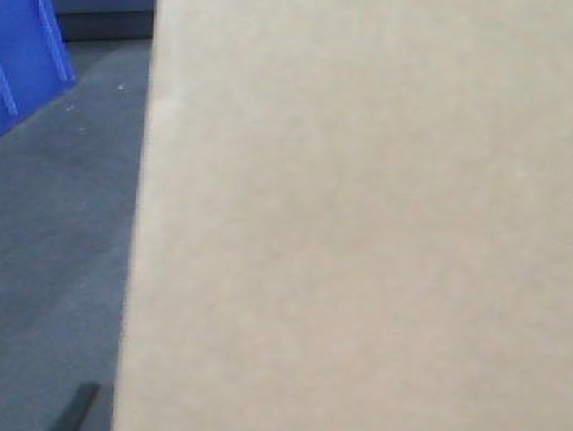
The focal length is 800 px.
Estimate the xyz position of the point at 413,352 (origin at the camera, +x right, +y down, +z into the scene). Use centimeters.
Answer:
(1.3, 1.4, 7.9)

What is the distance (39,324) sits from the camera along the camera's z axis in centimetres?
61.1

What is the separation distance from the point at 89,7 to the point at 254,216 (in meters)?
1.167

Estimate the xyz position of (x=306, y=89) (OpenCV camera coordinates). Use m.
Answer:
(0.002, -0.013, 0.084)

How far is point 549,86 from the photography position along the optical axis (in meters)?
0.081

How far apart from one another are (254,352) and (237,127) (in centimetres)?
2.3

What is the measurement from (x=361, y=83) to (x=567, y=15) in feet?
0.074

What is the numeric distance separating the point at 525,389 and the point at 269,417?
0.084 feet

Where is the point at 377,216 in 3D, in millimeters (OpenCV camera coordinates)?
(9, 0, 81)

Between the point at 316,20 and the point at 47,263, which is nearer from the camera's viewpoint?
the point at 316,20

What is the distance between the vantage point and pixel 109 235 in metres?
0.702

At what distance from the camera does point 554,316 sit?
78mm

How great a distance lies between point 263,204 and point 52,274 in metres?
0.623

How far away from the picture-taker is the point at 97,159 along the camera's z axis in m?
0.855

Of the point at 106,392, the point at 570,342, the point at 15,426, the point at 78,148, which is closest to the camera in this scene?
the point at 570,342

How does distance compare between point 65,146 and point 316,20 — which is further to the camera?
point 65,146

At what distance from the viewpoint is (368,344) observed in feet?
0.263

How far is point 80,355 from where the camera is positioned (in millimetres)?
564

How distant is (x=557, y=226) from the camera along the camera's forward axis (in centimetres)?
7.9

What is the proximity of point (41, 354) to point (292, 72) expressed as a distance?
0.534 metres

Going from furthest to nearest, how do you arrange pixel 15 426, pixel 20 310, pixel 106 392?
pixel 20 310
pixel 15 426
pixel 106 392

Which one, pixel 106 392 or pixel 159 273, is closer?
pixel 159 273

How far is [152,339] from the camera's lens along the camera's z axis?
84 millimetres
